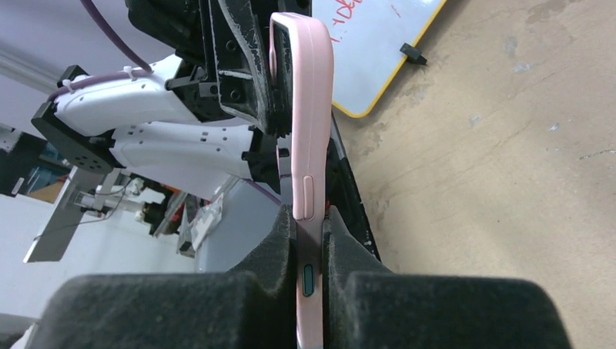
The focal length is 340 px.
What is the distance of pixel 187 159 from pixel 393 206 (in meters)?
0.29

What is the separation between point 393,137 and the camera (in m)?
0.47

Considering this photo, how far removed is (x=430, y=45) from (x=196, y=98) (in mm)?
345

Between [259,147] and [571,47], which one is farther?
[259,147]

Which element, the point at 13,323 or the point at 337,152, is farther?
the point at 13,323

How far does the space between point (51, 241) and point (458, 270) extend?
126.3 centimetres

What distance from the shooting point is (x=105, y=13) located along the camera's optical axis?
1.969 feet

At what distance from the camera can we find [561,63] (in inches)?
12.33

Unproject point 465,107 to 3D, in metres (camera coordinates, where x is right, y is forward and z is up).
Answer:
(0.185, 0.388, 0.079)

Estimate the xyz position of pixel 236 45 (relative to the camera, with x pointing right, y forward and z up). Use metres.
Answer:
(-0.044, 0.206, 0.079)

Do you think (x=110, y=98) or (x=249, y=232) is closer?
(x=110, y=98)

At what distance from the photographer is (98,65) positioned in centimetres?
66.5

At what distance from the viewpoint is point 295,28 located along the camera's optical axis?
101 millimetres

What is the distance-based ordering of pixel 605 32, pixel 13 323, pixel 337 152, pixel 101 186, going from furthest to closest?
pixel 13 323
pixel 101 186
pixel 337 152
pixel 605 32

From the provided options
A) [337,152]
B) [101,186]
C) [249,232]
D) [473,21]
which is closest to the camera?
[473,21]

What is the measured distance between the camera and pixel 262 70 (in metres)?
0.17

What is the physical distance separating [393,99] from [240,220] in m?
0.46

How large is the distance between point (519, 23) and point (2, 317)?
3220 mm

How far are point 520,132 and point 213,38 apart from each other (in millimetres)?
293

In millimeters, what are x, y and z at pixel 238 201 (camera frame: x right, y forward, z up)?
(-174, 842, -68)

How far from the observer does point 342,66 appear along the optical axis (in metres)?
0.51

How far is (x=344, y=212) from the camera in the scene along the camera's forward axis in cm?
47.5

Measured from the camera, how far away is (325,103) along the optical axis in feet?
0.34
